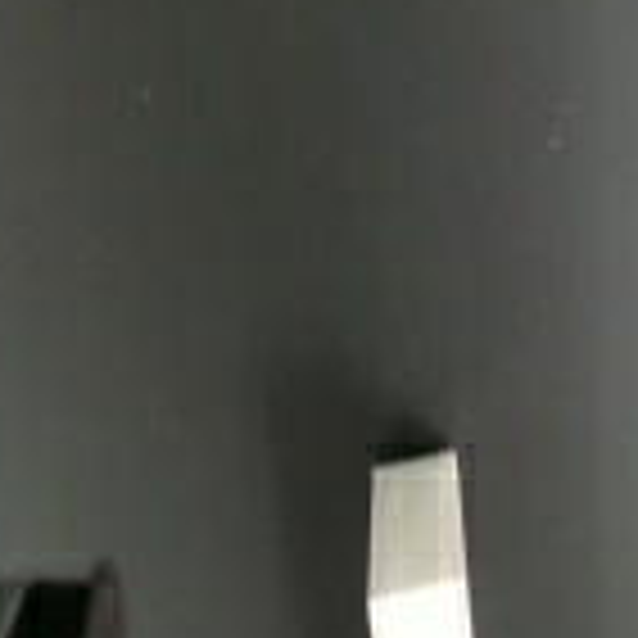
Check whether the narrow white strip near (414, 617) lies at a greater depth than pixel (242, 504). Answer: No.
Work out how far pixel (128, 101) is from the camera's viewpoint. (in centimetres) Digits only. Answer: 16.5
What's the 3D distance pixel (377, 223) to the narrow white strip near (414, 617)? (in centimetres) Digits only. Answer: 5.0
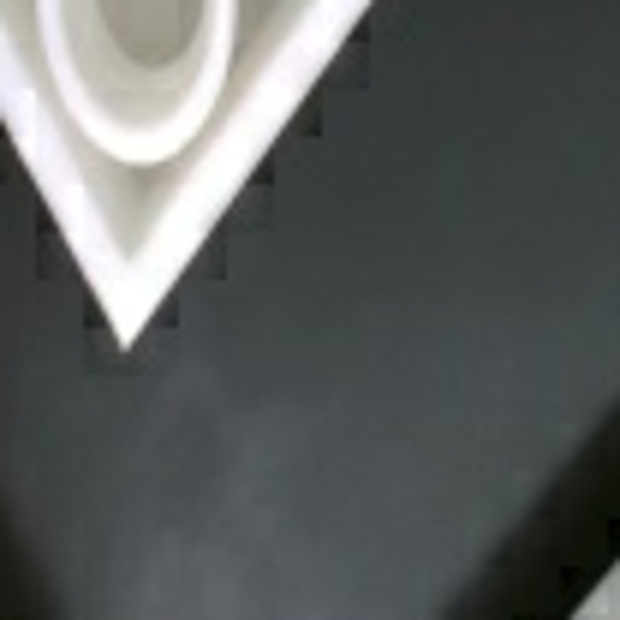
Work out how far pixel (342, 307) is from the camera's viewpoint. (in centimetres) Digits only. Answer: 19.5
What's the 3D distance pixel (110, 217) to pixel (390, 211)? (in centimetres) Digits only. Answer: 6.1
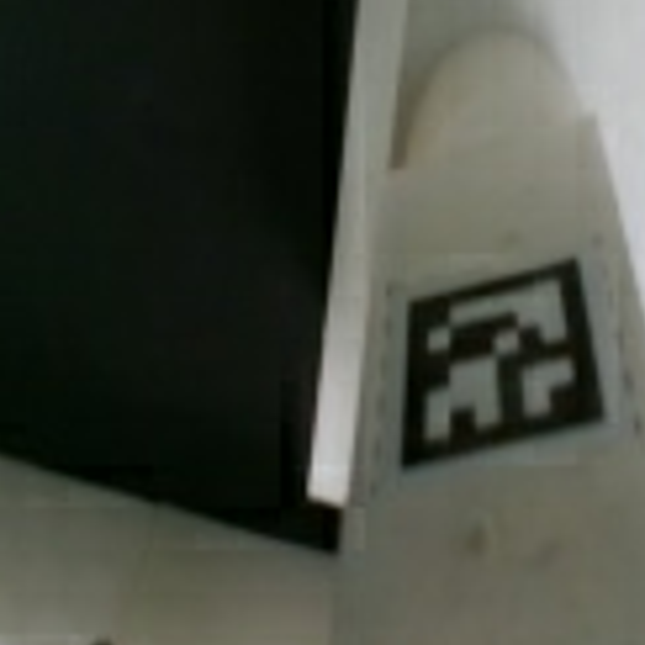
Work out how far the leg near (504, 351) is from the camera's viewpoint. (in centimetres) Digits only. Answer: 8.9
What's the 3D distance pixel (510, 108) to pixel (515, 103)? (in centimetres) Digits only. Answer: 0.1
